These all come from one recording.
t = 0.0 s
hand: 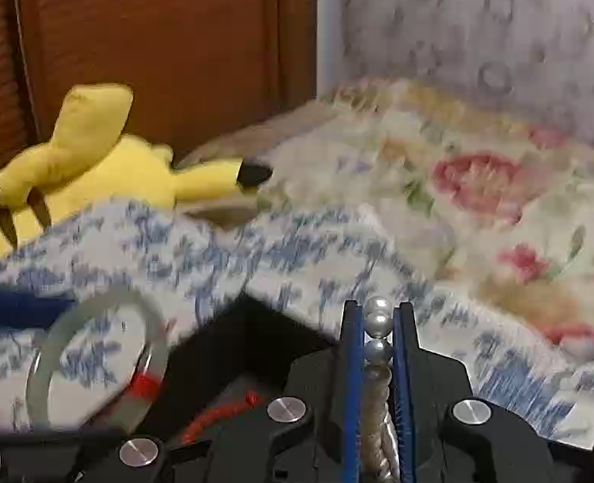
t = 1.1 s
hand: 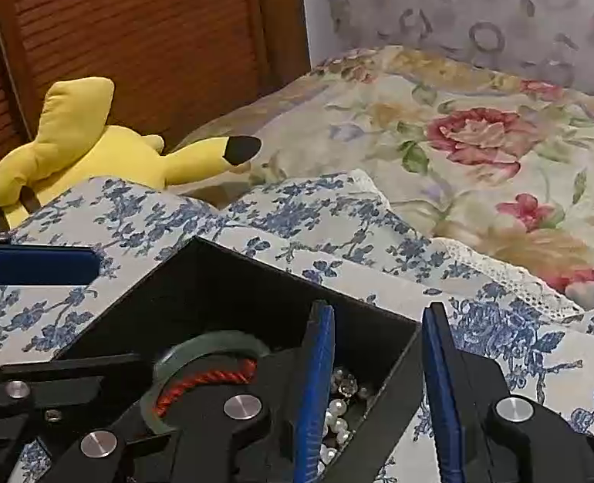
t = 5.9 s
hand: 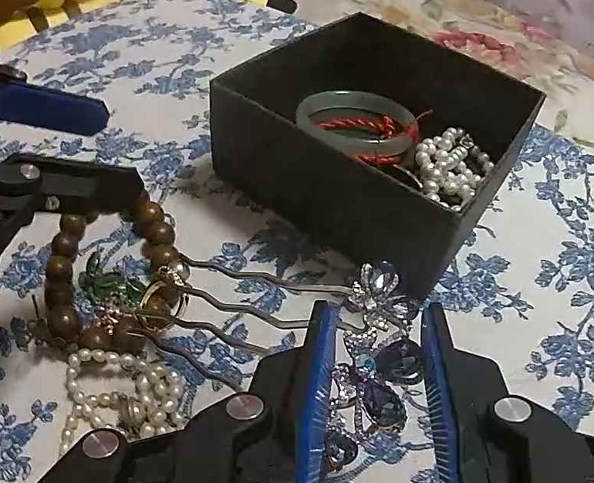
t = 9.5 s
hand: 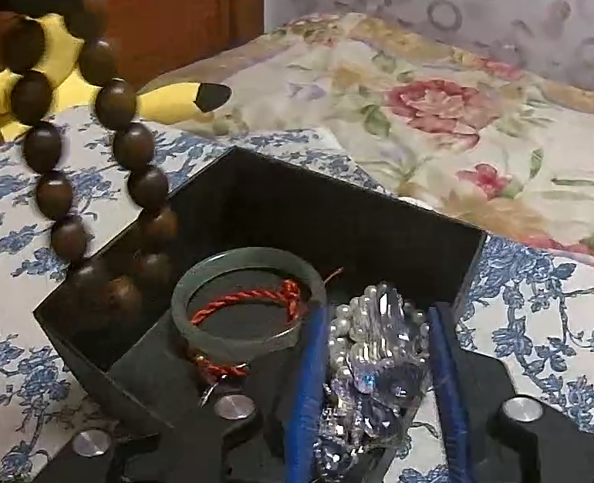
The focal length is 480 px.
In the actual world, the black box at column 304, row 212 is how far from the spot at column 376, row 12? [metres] 2.036 metres
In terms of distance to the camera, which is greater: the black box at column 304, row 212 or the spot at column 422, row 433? the black box at column 304, row 212
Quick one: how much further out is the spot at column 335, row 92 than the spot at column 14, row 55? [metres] 0.938 metres
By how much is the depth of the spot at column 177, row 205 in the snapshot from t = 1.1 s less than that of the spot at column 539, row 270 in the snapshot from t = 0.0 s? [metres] 0.362 metres
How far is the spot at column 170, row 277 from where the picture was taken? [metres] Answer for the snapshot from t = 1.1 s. 0.233 metres
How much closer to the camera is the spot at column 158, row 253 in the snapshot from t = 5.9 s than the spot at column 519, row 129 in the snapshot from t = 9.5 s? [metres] 0.720 metres
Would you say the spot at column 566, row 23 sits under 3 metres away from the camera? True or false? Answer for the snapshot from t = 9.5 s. true
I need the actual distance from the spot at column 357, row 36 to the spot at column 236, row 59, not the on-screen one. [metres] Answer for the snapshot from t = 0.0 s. 1.153 metres
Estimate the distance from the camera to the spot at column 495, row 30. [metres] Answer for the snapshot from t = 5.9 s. 1.127 metres
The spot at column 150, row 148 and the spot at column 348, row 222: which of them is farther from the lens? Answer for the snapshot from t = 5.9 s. the spot at column 150, row 148
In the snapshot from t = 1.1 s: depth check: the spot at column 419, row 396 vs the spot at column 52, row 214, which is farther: the spot at column 52, row 214
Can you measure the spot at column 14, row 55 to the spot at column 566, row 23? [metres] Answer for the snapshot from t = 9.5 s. 2.017 metres
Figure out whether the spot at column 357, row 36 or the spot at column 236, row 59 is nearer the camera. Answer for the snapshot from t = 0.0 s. the spot at column 236, row 59
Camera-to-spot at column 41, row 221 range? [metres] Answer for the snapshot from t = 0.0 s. 0.611 metres
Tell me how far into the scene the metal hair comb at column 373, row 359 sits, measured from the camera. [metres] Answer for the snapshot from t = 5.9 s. 0.124 metres
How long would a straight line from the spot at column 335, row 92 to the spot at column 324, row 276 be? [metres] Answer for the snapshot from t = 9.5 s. 0.873 metres
